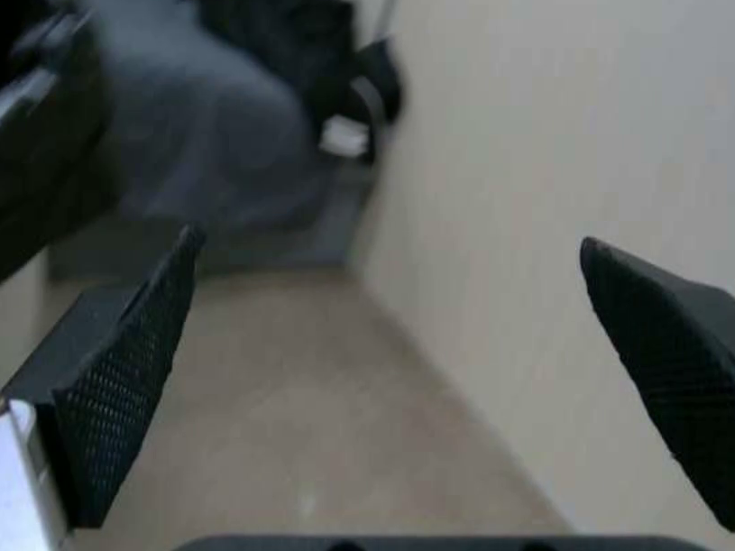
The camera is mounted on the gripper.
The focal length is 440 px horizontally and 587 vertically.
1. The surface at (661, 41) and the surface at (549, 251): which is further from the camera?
I'd go with the surface at (549, 251).
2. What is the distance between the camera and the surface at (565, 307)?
Approximately 74.3 cm.
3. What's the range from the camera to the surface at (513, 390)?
The surface at (513, 390) sits about 81.0 cm away.
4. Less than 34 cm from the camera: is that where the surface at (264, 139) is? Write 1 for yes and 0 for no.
0
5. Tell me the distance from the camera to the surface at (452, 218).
It's about 89.4 cm away.
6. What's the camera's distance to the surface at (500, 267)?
82.5 cm from the camera.
